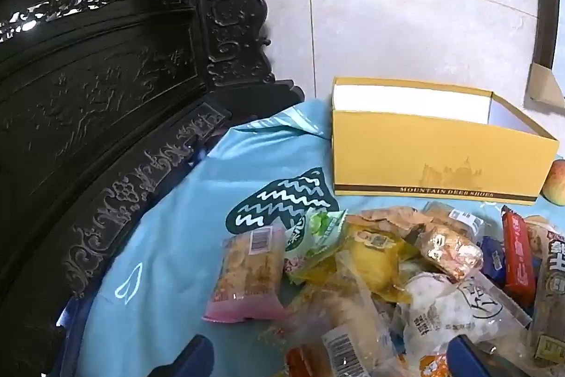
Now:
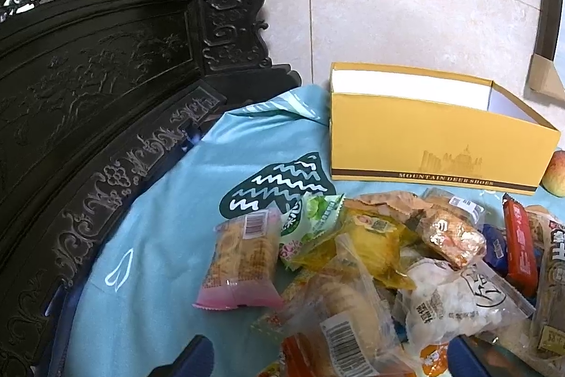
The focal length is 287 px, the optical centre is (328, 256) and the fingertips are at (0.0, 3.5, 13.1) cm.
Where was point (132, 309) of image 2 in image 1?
[141, 320]
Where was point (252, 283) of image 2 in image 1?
[258, 297]
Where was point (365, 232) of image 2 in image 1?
[364, 248]
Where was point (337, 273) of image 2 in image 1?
[338, 287]
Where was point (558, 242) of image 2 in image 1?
[556, 252]
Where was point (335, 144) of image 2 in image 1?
[337, 160]
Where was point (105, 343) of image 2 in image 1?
[116, 352]
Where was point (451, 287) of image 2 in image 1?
[448, 300]
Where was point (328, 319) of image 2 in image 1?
[329, 332]
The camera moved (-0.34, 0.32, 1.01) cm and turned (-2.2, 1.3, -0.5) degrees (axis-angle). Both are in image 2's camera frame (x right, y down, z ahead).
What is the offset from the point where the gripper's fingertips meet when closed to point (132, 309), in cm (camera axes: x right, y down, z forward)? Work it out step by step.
Same point in image 1: (141, 320)
Lens distortion: too large to triangulate
Depth by eye: about 22.1 cm
Right of the camera: about -18.5 cm
Down from the camera: about 5.1 cm
Offset = (right, down, depth) - fingertips = (-18.5, 5.1, 22.1) - (0.0, 3.5, 13.1) = (-18.5, 1.6, 9.0) cm
If I closed now, would that point be between the fingertips? no
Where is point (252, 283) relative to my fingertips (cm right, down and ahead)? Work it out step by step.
Same point in image 1: (258, 297)
Lens distortion: small
With the camera's turn undone = (258, 297) rotated by (2.2, -1.3, 0.5) degrees = (251, 285)
Disparity in y = 285 - 283 = 2 px, too small to triangulate
Depth by eye: about 22.8 cm
Right of the camera: about -6.2 cm
Down from the camera: about 2.2 cm
Offset = (right, down, depth) - fingertips = (-6.2, 2.2, 22.8) - (0.0, 3.5, 13.1) = (-6.2, -1.3, 9.7) cm
If I closed now, would that point be between the fingertips? no
